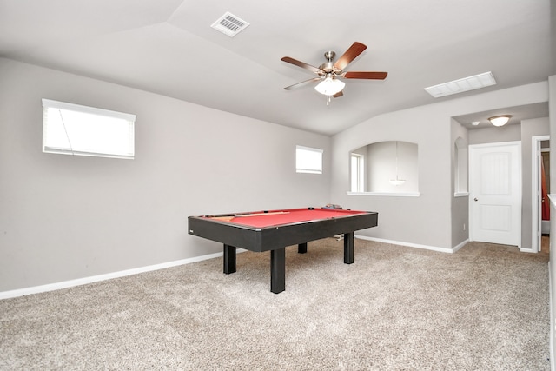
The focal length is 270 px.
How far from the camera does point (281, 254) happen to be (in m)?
2.82

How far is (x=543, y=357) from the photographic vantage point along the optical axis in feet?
5.59

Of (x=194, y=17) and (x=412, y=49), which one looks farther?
(x=412, y=49)

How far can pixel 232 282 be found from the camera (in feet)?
10.0

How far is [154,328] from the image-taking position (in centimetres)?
205

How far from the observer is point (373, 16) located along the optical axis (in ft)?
7.82

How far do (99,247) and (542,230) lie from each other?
8947 millimetres

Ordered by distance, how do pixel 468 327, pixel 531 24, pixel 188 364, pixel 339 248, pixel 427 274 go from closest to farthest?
pixel 188 364
pixel 468 327
pixel 531 24
pixel 427 274
pixel 339 248

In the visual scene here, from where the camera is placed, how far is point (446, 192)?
4.54m

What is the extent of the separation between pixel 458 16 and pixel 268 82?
7.26 ft

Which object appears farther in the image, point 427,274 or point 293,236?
point 427,274

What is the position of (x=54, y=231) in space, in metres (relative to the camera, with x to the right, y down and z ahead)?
(-2.39, 0.49, 2.85)

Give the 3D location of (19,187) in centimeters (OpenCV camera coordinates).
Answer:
(-259, 2, 267)

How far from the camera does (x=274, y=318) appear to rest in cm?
221

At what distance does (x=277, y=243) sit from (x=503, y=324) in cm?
191

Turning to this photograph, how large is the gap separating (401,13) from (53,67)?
3513mm

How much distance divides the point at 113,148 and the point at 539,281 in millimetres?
5234

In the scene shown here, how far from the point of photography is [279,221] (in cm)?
298

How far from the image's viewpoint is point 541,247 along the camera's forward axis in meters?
4.97

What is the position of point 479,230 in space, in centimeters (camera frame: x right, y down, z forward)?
(405, 91, 537)

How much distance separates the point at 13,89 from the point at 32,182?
93cm

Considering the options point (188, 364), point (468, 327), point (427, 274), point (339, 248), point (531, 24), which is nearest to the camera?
point (188, 364)

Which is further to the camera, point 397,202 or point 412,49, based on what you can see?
point 397,202
